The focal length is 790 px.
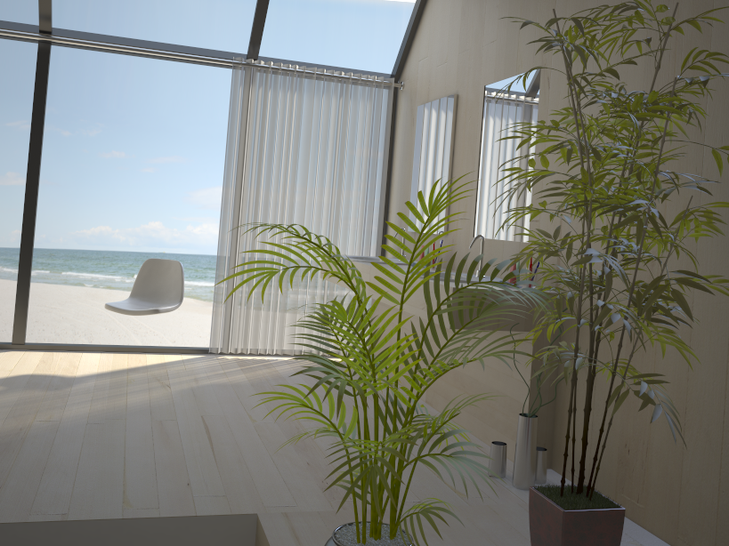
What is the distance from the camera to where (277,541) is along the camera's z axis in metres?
2.56

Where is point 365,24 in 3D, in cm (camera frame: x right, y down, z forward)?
(1, -502, 1557)

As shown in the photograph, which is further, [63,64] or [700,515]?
[63,64]

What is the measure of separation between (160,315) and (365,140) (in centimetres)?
1071

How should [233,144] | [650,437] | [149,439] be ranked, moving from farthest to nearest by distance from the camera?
[233,144], [149,439], [650,437]

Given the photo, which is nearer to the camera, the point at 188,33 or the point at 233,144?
the point at 233,144

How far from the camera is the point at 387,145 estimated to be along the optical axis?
5769mm

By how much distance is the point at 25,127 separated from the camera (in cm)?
1448

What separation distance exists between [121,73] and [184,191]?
8.39 ft

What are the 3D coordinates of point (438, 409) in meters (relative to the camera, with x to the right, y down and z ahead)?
(0.41, 0.76, 4.46)

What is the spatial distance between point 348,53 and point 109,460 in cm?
1343

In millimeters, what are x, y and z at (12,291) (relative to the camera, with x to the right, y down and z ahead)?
(-6451, 320, 14690)

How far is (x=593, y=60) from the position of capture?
332cm

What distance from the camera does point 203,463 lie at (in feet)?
10.7

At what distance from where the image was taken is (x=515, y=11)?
4048 millimetres

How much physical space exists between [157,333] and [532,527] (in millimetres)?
13932

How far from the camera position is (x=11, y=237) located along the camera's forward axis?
14.6 metres

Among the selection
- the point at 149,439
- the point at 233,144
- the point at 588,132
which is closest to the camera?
the point at 588,132

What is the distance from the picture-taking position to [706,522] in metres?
2.60

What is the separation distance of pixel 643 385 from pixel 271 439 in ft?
6.52

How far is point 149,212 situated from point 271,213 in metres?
10.4

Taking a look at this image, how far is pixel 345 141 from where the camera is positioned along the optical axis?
567cm

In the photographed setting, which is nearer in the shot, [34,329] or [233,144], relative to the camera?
[233,144]
